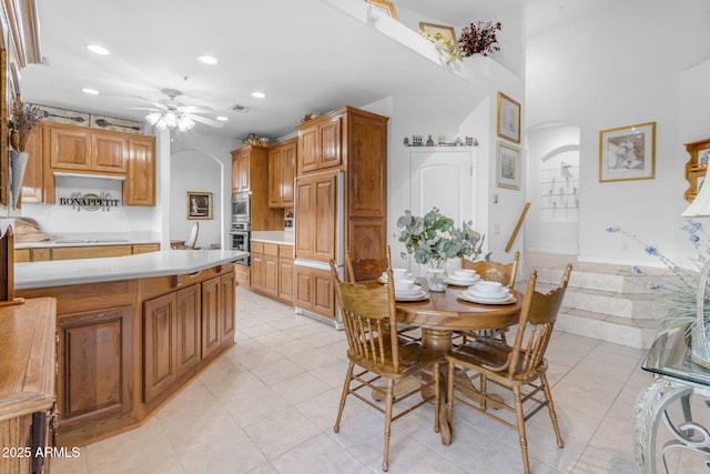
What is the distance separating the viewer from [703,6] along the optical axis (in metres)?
4.30

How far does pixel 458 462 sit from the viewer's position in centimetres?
175

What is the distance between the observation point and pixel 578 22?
17.8 feet

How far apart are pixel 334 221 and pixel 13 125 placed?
2.70 metres

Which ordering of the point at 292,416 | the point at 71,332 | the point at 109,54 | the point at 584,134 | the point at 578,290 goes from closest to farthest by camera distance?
the point at 71,332 < the point at 292,416 < the point at 109,54 < the point at 578,290 < the point at 584,134

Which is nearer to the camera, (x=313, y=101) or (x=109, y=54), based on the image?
(x=109, y=54)

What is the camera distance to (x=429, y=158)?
4.17 m

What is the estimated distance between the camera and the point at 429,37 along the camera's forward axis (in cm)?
331

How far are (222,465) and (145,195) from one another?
15.6 ft

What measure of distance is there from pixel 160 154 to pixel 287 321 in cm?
324

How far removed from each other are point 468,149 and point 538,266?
6.87 feet

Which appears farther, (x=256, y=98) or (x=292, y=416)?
(x=256, y=98)

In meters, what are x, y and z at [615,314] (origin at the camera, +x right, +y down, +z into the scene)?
(2.84, 0.85, 3.78)

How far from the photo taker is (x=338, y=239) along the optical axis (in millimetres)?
3852

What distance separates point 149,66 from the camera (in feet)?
11.1

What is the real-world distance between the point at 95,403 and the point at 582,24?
7.38 meters

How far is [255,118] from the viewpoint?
5.13 m

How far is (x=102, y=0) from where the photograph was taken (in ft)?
7.76

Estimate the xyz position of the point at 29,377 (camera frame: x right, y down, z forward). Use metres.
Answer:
(-0.77, 0.33, 0.82)

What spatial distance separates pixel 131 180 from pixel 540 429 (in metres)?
5.81

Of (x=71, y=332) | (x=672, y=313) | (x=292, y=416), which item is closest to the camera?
(x=672, y=313)

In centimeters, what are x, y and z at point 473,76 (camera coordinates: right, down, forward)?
(128, -174, 375)

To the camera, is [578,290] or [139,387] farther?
[578,290]
